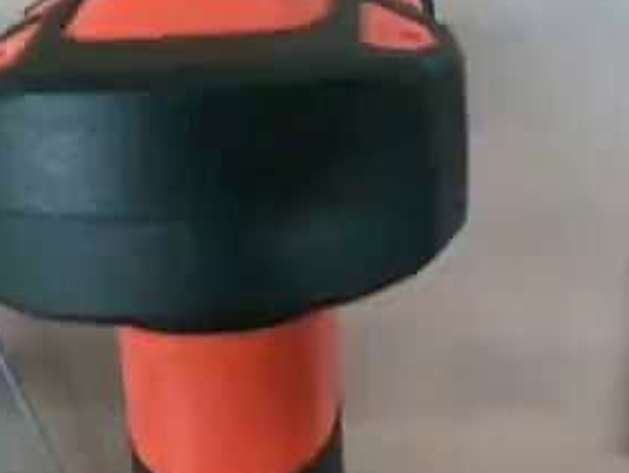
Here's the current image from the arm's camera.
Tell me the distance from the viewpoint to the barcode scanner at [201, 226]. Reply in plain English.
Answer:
I'd say 3.0 inches.
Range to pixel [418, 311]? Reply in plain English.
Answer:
Somewhere near 10.4 inches.
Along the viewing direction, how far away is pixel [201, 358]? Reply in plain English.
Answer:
Estimated at 3.7 inches.
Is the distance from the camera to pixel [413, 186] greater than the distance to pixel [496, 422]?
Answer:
no
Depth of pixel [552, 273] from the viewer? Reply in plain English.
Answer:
10.0 inches from the camera.
